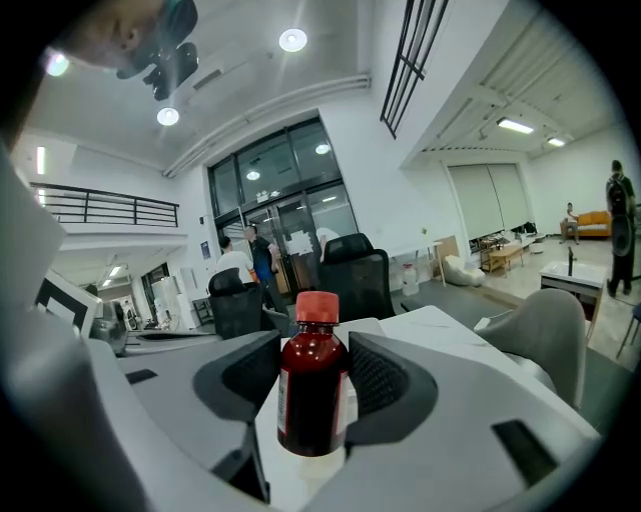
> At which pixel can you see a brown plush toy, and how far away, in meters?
I don't see a brown plush toy.
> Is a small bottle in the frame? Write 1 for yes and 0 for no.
1
